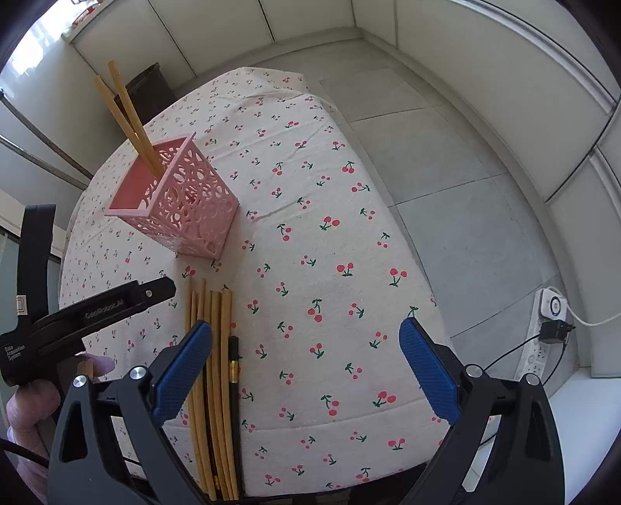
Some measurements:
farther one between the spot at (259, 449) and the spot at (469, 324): The spot at (469, 324)
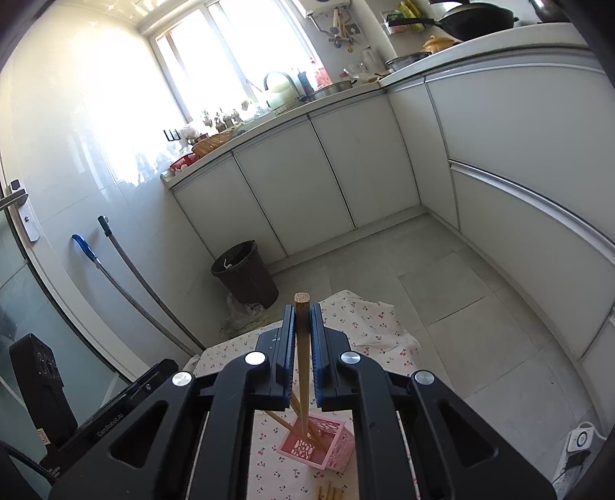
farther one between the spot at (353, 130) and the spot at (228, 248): The spot at (228, 248)
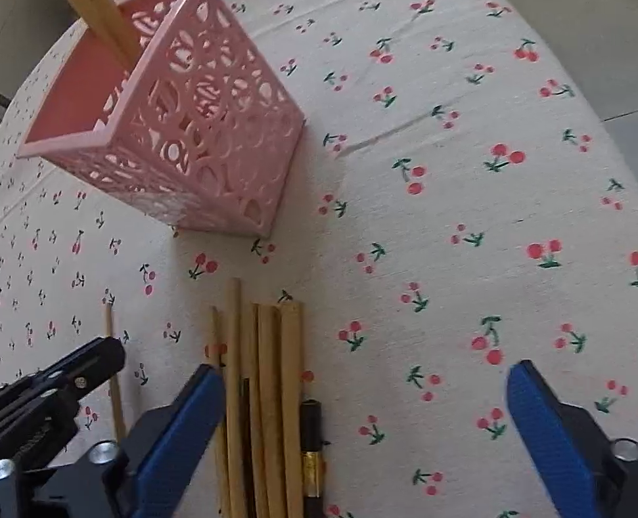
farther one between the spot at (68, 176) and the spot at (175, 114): The spot at (68, 176)
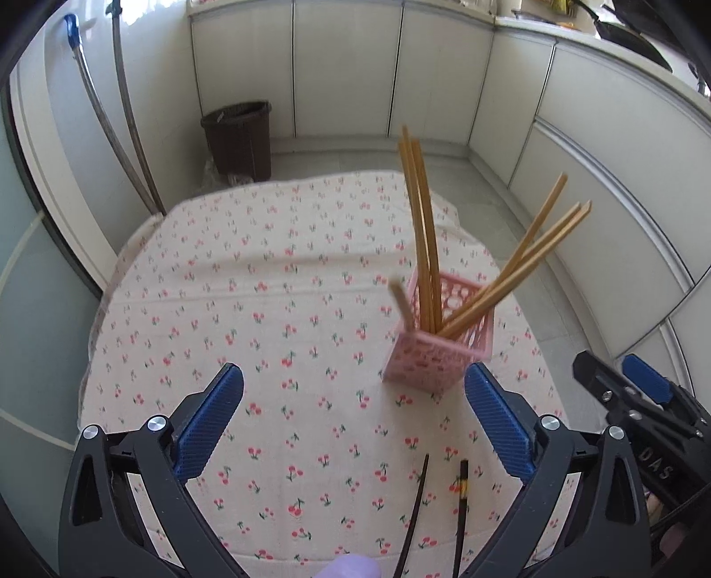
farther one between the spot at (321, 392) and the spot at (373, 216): The spot at (373, 216)
